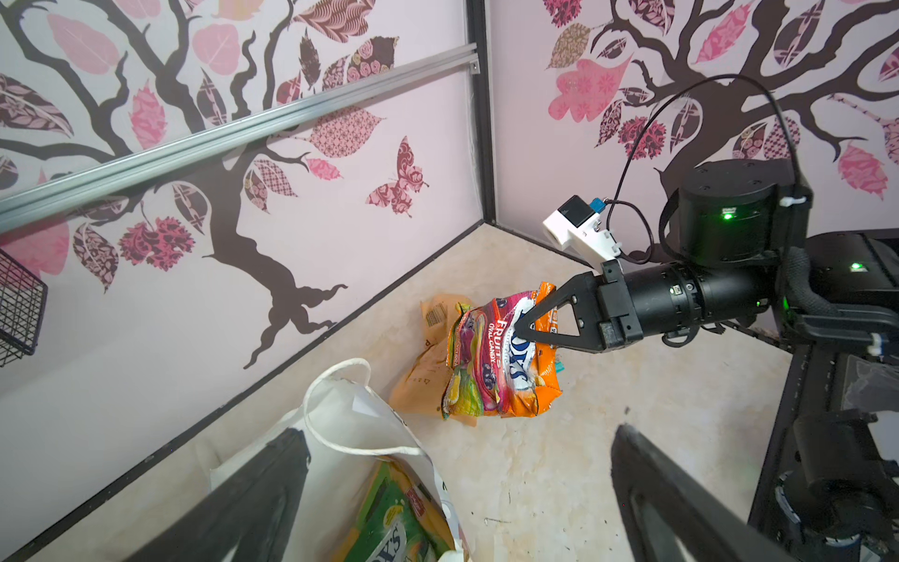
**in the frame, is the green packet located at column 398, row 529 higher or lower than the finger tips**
Lower.

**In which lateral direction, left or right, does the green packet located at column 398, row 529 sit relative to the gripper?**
Left.

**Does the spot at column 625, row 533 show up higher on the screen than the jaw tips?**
No.

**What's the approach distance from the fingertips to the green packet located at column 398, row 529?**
0.136 m.

